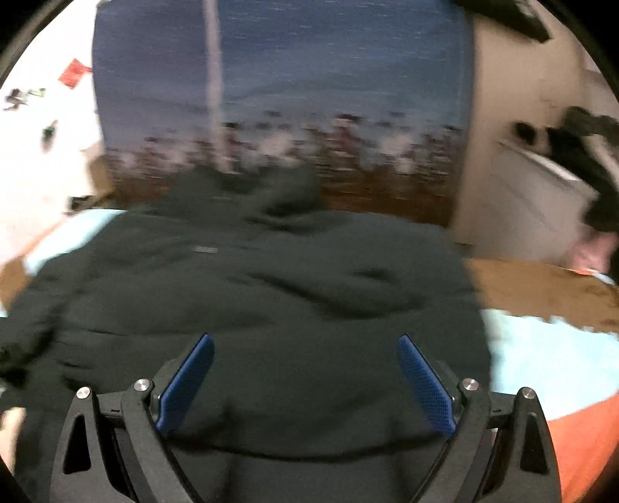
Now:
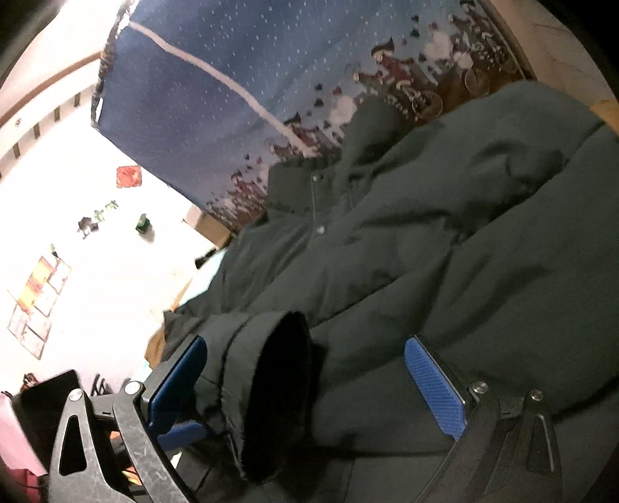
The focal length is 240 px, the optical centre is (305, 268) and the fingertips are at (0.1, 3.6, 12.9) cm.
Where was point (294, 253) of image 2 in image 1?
[174, 256]
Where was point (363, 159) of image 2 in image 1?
[271, 210]
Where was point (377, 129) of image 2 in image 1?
[300, 198]
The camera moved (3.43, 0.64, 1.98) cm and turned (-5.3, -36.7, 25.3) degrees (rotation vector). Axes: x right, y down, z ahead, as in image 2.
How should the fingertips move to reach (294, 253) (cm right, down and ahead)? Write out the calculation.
Same point in image 1: (174, 256)
Lens distortion: too large to triangulate
Depth ≈ 26.6 cm
Right of the camera = (x - centre x) * depth / focal length = (294 - 305) * 26.6 / 240 = -1.2 cm
Down from the camera = (y - centre y) * depth / focal length = (253 - 268) * 26.6 / 240 = -1.7 cm
From the fingertips = (right, down, depth) - fingertips = (-1.2, -1.7, 26.6) - (0.1, 3.6, 12.9) = (-1.3, -5.3, 13.7) cm
Between the fingers? no
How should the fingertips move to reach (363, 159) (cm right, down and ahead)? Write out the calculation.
Same point in image 1: (271, 210)
Lens distortion: too large to triangulate
Depth ≈ 24.7 cm
Right of the camera ≈ 6.5 cm
Down from the camera ≈ -12.4 cm
From the fingertips = (right, down, depth) - fingertips = (6.5, -12.4, 24.7) - (0.1, 3.6, 12.9) = (6.4, -16.0, 11.8) cm
Between the fingers? no
